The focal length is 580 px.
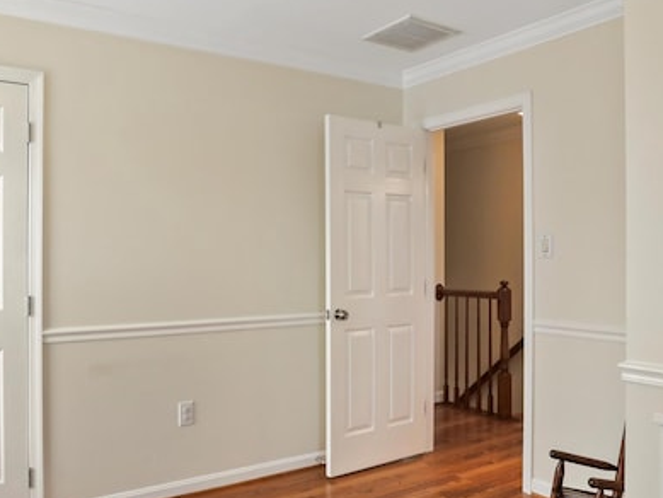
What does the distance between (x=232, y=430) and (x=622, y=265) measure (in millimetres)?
2258

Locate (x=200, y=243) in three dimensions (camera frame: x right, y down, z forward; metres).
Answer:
(-0.75, -0.03, 3.22)

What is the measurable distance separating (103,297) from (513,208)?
14.1ft

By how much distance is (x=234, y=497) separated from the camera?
3.16 metres

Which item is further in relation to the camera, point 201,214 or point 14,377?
point 201,214

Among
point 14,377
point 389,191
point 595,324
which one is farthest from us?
point 389,191

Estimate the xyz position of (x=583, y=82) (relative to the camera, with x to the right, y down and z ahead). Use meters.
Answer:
(1.30, -0.87, 3.15)

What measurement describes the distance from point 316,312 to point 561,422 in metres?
1.51

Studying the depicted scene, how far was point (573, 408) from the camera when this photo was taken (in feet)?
10.5

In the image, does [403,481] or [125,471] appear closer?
[125,471]

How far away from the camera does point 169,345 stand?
122 inches

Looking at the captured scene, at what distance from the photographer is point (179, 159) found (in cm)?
315

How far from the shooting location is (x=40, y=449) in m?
2.68

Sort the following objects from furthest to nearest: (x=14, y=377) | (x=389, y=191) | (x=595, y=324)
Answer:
1. (x=389, y=191)
2. (x=595, y=324)
3. (x=14, y=377)

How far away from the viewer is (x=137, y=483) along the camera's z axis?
2992 mm

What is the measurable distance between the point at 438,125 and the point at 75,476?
3.01 meters

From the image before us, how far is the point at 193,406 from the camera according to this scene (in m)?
3.18

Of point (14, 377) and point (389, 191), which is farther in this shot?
point (389, 191)

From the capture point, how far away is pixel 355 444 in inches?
141

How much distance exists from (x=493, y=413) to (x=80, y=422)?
3540mm

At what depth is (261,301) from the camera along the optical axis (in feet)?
11.4

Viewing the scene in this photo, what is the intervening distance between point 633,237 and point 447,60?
2.10 m

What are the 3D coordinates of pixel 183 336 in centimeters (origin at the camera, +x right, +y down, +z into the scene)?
(-83, 49, 315)
